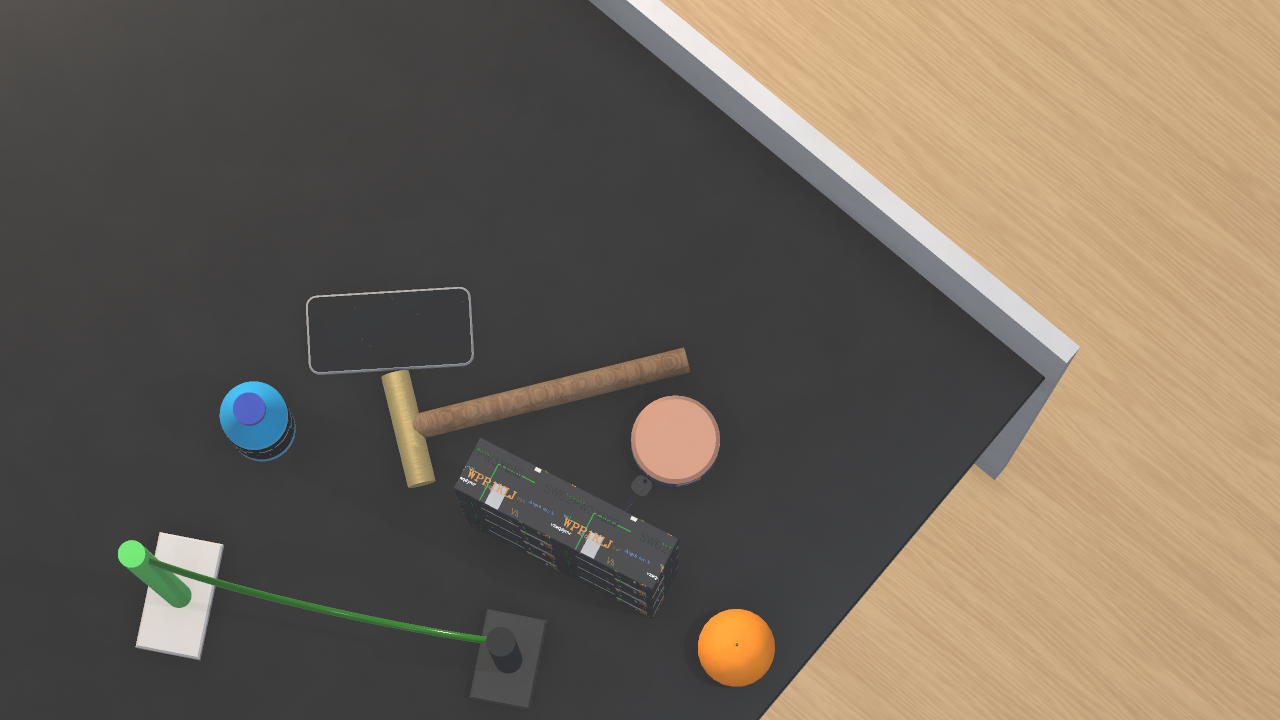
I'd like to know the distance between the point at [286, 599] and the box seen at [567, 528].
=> ~0.28 m.
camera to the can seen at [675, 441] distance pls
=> ~4.42 m.
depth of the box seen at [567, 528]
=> ~4.13 m.
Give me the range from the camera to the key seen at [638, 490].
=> ~4.44 m.
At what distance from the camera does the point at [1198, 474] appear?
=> ~5.25 m.
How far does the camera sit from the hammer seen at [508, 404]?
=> ~4.43 m.
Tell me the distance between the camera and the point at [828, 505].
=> ~4.44 m.
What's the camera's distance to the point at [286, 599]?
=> ~4.21 m.
